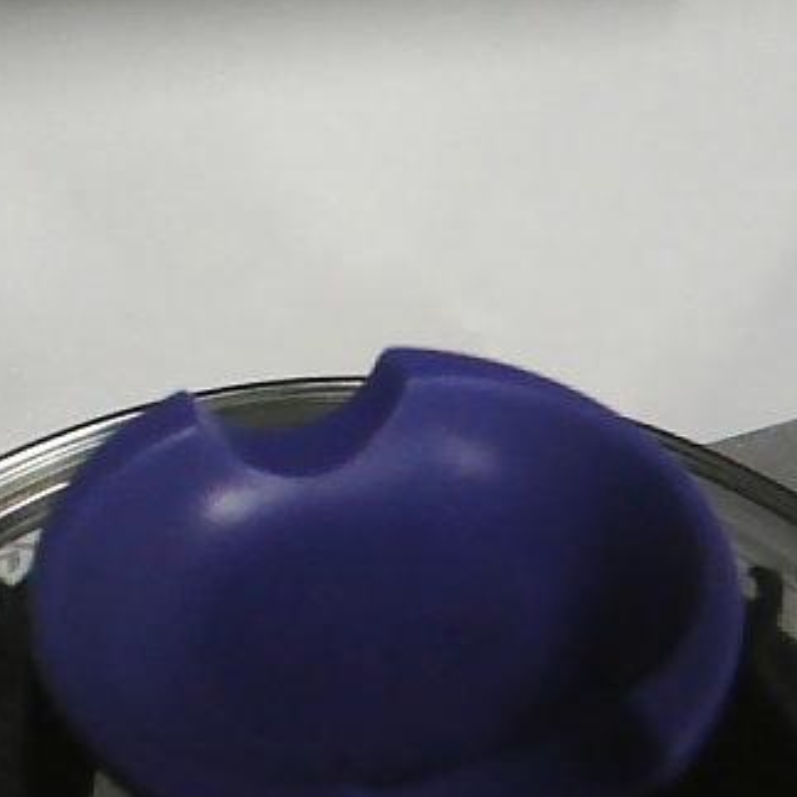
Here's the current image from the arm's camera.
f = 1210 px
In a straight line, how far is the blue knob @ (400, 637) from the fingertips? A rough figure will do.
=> 0.01 metres
